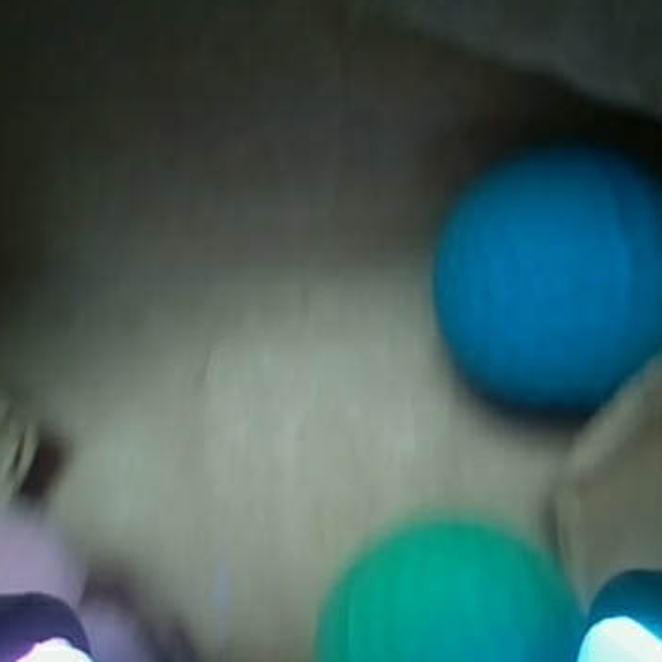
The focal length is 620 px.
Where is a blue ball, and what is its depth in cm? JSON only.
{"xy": [565, 276], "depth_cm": 9.1}
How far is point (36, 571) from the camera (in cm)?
8.6
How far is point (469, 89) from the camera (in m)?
0.10
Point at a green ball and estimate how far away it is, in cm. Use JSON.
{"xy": [449, 659], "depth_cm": 7.6}
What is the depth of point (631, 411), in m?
0.10
